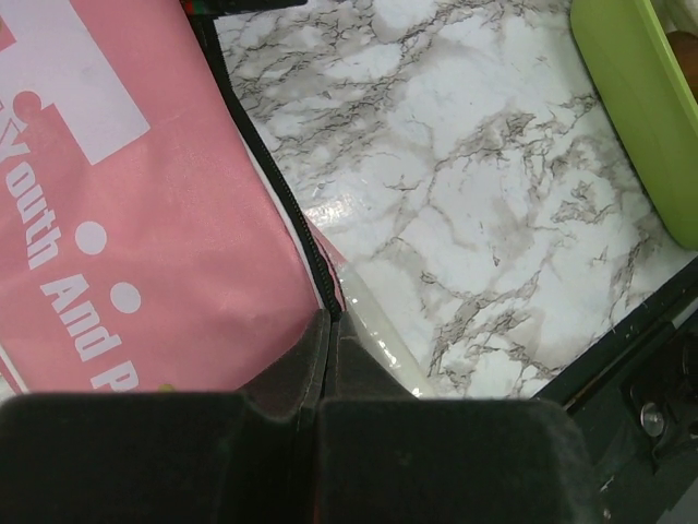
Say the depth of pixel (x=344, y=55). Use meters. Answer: ~0.319 m.
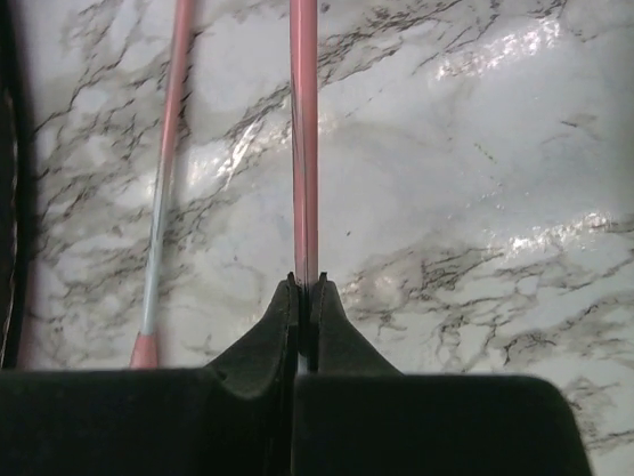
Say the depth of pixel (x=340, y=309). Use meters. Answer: ~0.119 m.
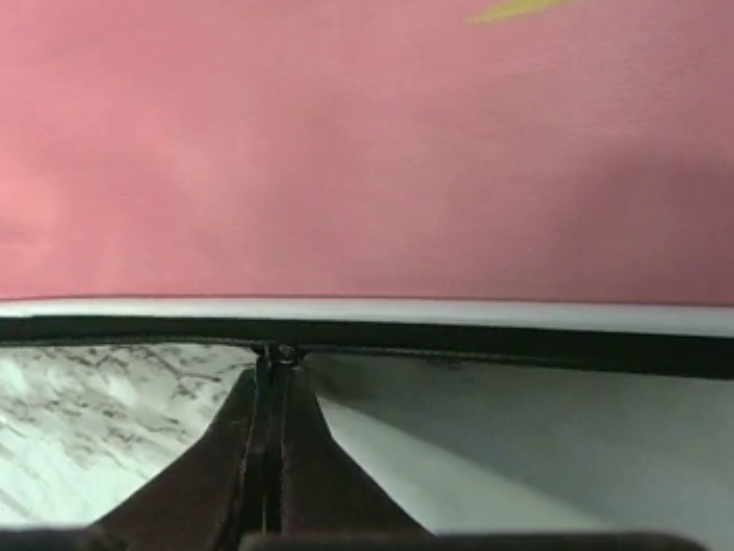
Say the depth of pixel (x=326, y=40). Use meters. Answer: ~0.112 m.
